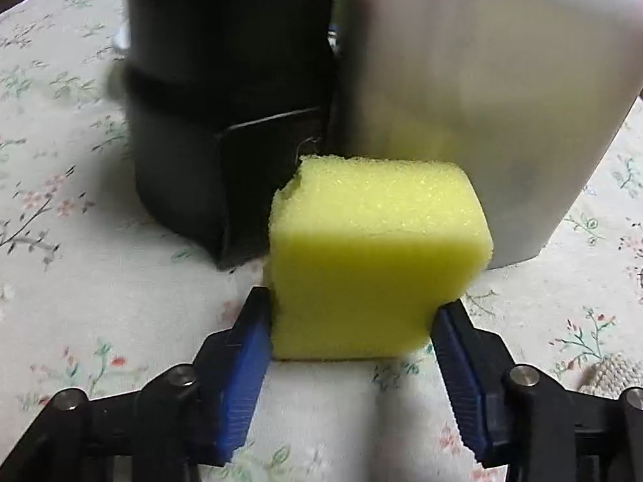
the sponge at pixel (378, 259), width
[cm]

Around 5.5 centimeters.

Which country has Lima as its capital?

Peru

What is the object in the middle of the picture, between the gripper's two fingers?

It is a yellow sponge.

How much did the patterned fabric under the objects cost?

I can't tell from the photo how much the fabric cost.

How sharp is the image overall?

Somewhat soft and slightly blurry

